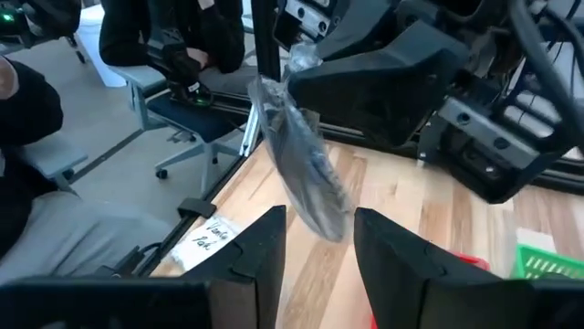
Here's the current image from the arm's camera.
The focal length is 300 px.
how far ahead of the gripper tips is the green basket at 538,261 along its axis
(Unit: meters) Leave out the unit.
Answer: 0.185
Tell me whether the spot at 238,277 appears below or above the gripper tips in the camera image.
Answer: below
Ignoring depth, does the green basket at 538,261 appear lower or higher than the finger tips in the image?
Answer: lower
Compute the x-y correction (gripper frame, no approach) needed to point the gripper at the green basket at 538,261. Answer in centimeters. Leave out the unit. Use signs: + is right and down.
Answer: 27.6, 16.9
